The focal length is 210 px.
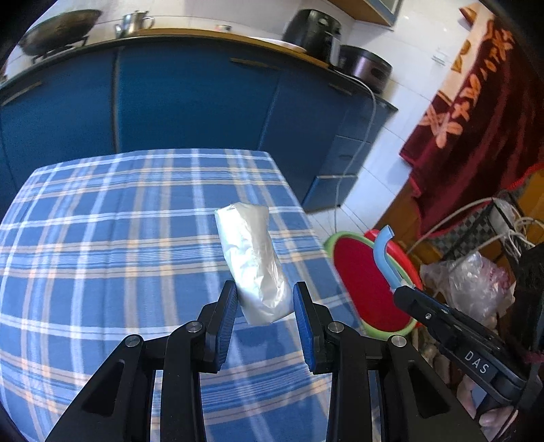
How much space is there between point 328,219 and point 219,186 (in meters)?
1.060

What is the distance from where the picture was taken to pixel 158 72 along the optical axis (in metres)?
0.340

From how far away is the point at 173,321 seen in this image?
167 mm

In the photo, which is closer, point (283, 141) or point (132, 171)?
point (132, 171)

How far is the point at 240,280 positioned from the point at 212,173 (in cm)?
26.1

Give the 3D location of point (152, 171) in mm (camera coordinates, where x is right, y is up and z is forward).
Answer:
(-187, 99, 296)

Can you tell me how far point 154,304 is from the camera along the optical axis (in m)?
0.171

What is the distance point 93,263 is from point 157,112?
1.420ft

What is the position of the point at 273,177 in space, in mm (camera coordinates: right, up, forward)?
(11, 99, 369)

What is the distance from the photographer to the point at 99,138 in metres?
0.370

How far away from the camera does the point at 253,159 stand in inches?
15.47

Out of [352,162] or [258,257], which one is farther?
[352,162]

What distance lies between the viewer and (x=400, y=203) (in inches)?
37.13

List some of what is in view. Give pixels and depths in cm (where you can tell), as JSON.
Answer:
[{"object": "clear plastic bag", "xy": [472, 282]}, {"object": "white crumpled plastic packet", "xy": [251, 261], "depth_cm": 11.5}, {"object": "blue checked tablecloth", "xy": [101, 258], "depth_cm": 17.9}]

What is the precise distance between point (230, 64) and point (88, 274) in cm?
55.7

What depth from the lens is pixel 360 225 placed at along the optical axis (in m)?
1.297

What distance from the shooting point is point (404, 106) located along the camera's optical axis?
31.74 inches

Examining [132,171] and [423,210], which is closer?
[132,171]
